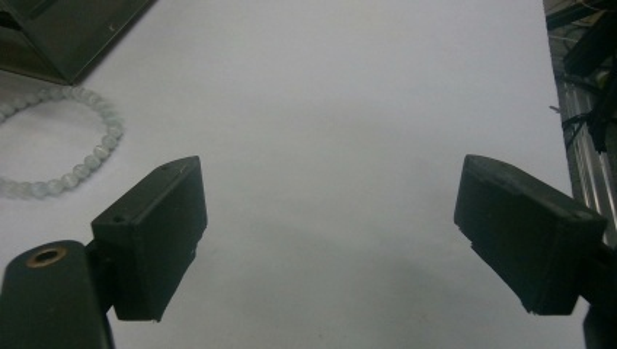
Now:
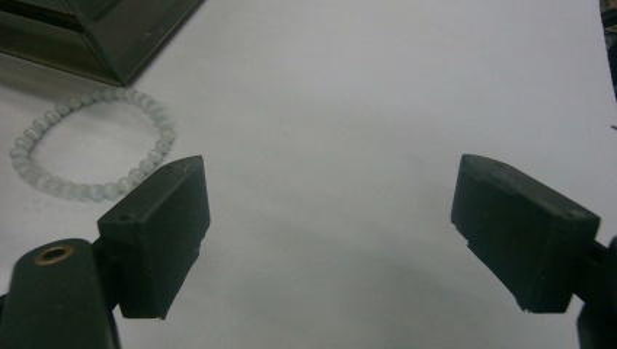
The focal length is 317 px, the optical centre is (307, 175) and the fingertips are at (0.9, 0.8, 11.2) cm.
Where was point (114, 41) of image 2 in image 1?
[56, 39]
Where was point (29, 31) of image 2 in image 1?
out of view
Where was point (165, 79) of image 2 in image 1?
[114, 77]
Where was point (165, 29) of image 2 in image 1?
[114, 28]
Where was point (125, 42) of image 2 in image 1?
[70, 41]
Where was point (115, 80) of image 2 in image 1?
[62, 79]
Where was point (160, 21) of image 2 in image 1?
[109, 19]
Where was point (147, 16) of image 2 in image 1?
[94, 15]
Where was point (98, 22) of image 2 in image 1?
[35, 20]
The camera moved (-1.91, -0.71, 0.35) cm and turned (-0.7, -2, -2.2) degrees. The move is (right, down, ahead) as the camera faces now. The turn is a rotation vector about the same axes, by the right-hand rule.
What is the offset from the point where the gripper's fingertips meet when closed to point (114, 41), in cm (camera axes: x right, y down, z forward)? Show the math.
Same point in image 1: (56, 39)
Lens distortion: small
With the camera's turn undone = (56, 39) rotated by (0.7, 2, 2.2) degrees = (78, 29)
Shift in x = 78 − 114 = -36 px
Pixels from centre = 78 − 307 = -229 px
Depth = (focal length × move right − pixels from centre × move ahead) / shift = (317 × (-1.91) − (-229) × 0.35) / (-36) = (-605.47 − (-80.15)) / (-36) = -525.32 / (-36) = 14.6 cm
Right of the camera ≈ -9.0 cm
Down from the camera ≈ -6.3 cm
From the fingertips = (right, down, depth) − fingertips = (-9.0, -6.3, 14.6) − (0.9, 0.8, 11.2) = (-9.9, -7.1, 3.4) cm
If I closed now, would that point be between the fingertips? no
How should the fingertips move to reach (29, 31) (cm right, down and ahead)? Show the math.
Same point in image 1: out of view, so can't triangulate
Estimated depth ≈ 14.5 cm
Right of the camera = (x − centre x) × depth / focal length = (29 − 307) × 14.5 / 317 = -12.7 cm
Down from the camera = (y − centre y) × depth / focal length = (31 − 175) × 14.5 / 317 = -6.6 cm
From the fingertips = (right, down, depth) − fingertips = (-12.7, -6.6, 14.5) − (0.9, 0.8, 11.2) = (-13.6, -7.4, 3.3) cm
If I closed now, would that point be between the fingertips? no
